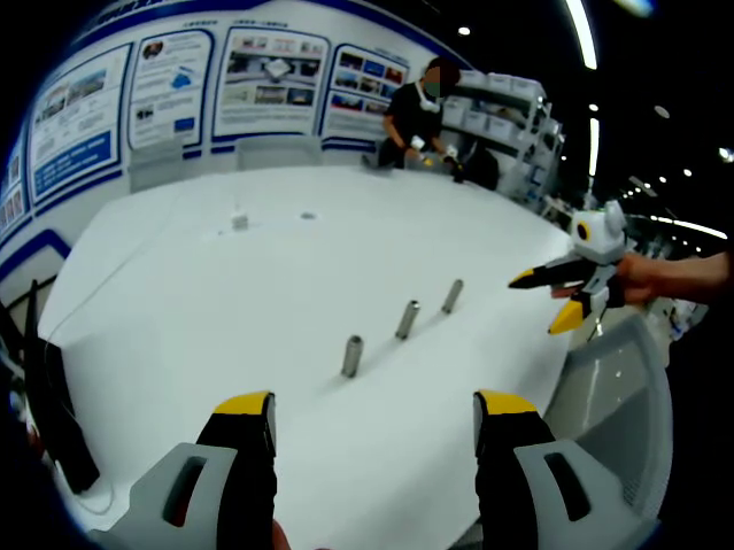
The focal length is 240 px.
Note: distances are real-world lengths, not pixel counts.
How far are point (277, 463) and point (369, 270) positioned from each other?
32.3 centimetres

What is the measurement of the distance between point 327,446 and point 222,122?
2194 millimetres

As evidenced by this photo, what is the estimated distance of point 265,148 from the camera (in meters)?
0.92

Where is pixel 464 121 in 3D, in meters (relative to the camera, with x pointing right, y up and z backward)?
(1.103, 1.767, -2.220)

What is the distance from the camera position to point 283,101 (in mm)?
1635

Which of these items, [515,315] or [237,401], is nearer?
[237,401]

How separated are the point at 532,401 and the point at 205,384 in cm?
39.1

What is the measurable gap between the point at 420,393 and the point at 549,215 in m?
5.77

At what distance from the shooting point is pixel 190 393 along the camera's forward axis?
17.8 centimetres

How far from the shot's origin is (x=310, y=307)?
0.32 meters

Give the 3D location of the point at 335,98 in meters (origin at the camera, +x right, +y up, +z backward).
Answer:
(-0.303, 1.703, -1.883)

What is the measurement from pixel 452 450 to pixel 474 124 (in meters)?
2.92

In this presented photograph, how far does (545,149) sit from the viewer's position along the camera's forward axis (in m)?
2.28

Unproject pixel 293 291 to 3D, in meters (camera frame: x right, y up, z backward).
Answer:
(-0.105, -0.023, -0.338)

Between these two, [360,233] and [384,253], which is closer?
[384,253]

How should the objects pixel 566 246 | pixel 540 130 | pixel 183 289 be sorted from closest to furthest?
pixel 183 289 → pixel 566 246 → pixel 540 130

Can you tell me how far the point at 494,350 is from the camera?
1.001 ft

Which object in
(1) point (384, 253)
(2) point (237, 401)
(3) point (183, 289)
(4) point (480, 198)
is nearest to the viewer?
(2) point (237, 401)

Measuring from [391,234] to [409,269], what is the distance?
13.9 cm

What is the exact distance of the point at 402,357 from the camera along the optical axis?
0.28 m

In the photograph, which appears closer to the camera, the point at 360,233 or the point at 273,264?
the point at 273,264

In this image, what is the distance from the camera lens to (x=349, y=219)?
0.58 meters

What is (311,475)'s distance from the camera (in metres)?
0.15
